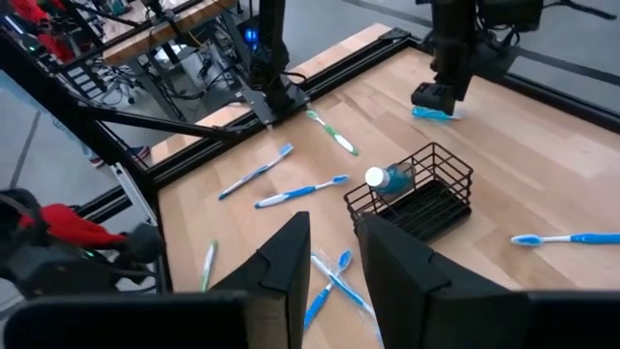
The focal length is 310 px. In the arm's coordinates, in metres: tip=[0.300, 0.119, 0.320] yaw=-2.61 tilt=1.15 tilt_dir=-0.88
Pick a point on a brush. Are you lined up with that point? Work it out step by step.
Brush: pixel (588, 237)
Spot straight below the gripper: below the picture
Error right in the picture ≈ 0.237 m
Error up in the picture ≈ 0.144 m
Picture right, in the arm's axes = (cos(yaw), sin(yaw)) = (cos(-2.61), sin(-2.61)) = (-0.862, -0.507)
Picture up, in the arm's axes = (-sin(yaw), cos(yaw)) = (0.507, -0.862)
Move = error right × picture right + error up × picture up = 0.237 × (-0.862, -0.507) + 0.144 × (0.507, -0.862) = (-0.131, -0.244) m
New position = tip + move = (0.300, 0.119) + (-0.131, -0.244) = (0.169, -0.125) m
Length of the move = √((-0.131)² + (-0.244)²) = 0.277 m
Lined up (within 0.02 m)? 0.277 ≥ 0.02, so no
